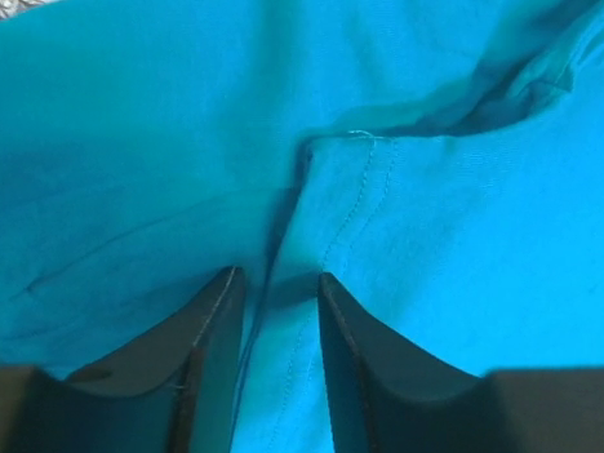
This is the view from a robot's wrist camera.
> Please compare point <169, 331> and point <218, 154> and say which is nearer to the camera.
point <169, 331>
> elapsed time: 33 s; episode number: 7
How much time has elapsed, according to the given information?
The elapsed time is 33 seconds.
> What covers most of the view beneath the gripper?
Blue-teal fabric with some folds and a stitched edge covers most of the view.
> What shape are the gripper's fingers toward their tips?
They taper to narrow, pointed tips.
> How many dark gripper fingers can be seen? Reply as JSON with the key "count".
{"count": 2}
> Is point <381, 270> more distant from the camera than 9 centimetres? Yes or no?
yes
> what is distance of the teal cloth at <498, 227> to the camera
I need it in centimeters.
~18.7 centimetres
